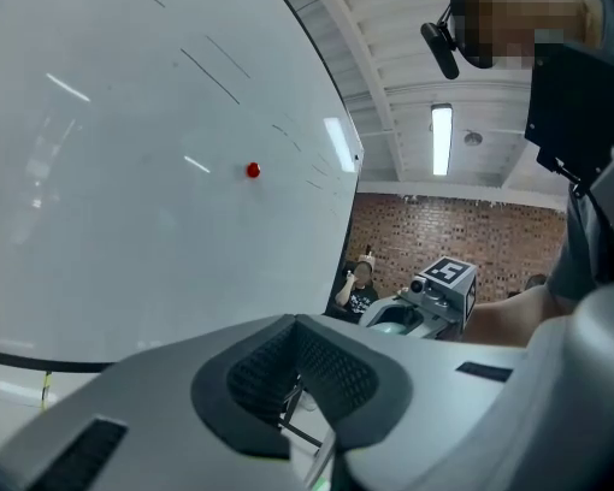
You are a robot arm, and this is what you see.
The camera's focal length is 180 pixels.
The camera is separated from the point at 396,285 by 327.7 cm.
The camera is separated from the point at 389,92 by 176.1 cm.
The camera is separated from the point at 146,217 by 21.8 cm.
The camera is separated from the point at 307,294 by 75.4 cm.
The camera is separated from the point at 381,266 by 349.9 cm.
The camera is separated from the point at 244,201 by 38.3 cm.
